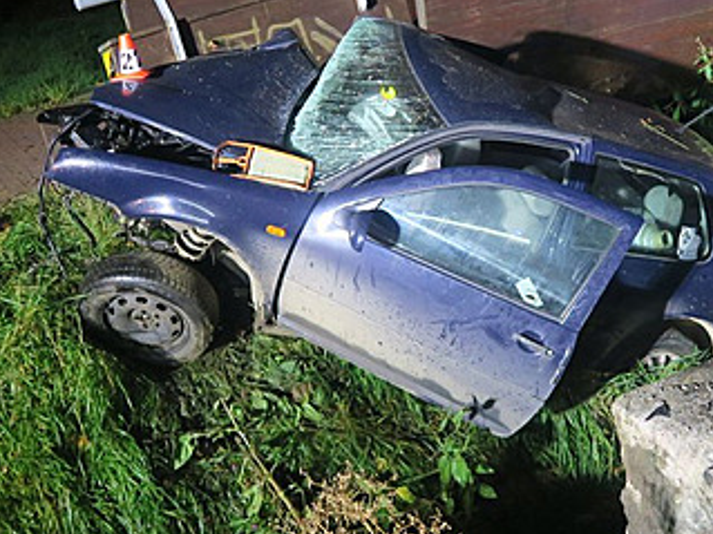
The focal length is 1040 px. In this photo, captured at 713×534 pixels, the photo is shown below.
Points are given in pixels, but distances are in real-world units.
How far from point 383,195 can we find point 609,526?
7.15 feet

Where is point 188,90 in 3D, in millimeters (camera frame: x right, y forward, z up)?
(-837, 5345, 891)

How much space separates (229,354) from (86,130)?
1.35 meters

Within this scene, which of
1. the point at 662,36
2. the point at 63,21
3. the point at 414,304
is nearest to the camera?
the point at 414,304

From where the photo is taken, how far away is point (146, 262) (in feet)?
16.8

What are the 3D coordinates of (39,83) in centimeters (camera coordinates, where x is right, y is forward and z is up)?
(-285, 975, 166)

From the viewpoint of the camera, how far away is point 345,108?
16.9 feet

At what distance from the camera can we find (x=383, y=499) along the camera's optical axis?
4525 millimetres

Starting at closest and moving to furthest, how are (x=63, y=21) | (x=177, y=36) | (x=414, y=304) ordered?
(x=414, y=304) < (x=177, y=36) < (x=63, y=21)

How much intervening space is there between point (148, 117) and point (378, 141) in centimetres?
109

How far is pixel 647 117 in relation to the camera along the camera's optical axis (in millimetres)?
5488

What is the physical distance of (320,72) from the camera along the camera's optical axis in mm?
5599

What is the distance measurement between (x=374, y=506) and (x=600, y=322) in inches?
57.7

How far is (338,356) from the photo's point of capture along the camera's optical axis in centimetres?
513

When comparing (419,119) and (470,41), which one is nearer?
(419,119)

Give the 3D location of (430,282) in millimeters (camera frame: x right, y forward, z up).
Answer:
(329, 4629, -70)

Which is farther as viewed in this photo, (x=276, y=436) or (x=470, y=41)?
(x=470, y=41)

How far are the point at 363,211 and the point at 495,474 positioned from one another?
1.63 metres

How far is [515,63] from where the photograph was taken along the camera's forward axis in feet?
23.3

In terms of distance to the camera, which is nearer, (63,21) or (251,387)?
(251,387)

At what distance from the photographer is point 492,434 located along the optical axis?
201 inches

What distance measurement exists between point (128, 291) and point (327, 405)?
1094 mm

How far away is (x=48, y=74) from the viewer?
33.1 feet
